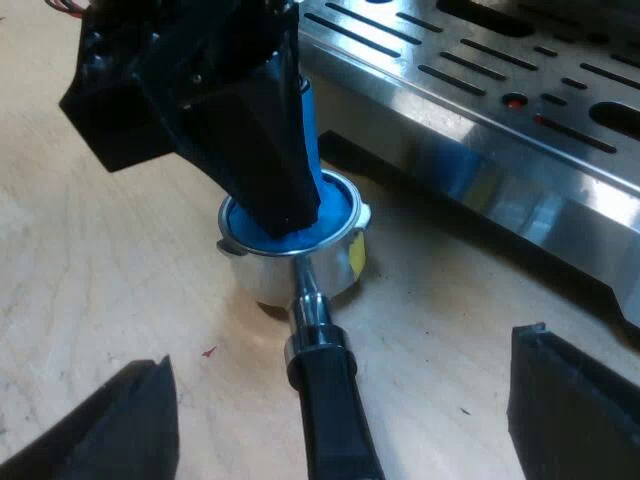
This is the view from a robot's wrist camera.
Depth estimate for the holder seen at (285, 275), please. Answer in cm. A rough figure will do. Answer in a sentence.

The distance from the camera to the holder seen at (285, 275) is 24 centimetres.

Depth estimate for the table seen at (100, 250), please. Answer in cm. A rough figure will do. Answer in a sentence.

The distance from the camera to the table seen at (100, 250) is 30 centimetres.

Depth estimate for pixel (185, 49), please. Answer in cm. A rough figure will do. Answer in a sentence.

The distance from the camera to pixel (185, 49) is 16 centimetres.

